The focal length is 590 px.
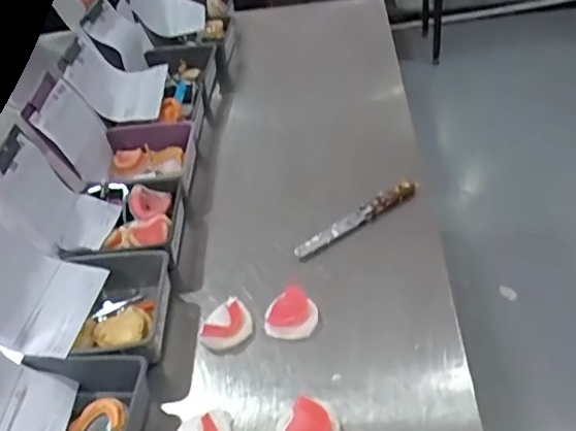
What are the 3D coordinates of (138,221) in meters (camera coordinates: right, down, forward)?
(-0.242, 0.009, 0.962)

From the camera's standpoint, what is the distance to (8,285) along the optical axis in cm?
77.3

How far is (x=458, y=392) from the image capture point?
727 mm

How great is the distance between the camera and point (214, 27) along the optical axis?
1.503m

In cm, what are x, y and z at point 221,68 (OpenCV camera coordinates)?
(-16.4, -36.3, 146.2)

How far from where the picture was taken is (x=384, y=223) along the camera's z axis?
0.971 meters

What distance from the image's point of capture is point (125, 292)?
2.931ft

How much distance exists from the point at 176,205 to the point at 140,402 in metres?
0.375

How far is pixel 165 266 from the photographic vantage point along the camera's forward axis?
86.0cm

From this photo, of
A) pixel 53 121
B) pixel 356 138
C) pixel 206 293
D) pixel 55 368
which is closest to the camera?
pixel 55 368

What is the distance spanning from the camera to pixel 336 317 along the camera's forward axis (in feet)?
2.663

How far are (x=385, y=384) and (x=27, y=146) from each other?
640 millimetres

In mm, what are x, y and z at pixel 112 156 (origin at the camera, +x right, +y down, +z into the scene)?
(-335, -113, 1128)

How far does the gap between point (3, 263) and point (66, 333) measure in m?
0.125

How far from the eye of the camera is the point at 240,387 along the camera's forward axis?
75.0 cm

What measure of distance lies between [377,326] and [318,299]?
3.58 inches

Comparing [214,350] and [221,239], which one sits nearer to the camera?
[214,350]

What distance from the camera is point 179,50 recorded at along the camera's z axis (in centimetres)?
147.2

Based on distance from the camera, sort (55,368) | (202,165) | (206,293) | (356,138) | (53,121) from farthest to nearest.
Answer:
(356,138)
(202,165)
(53,121)
(206,293)
(55,368)

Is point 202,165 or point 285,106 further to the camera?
point 285,106

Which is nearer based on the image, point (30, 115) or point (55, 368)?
point (55, 368)

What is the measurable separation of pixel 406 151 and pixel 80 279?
0.792 metres

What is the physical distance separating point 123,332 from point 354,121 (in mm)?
757
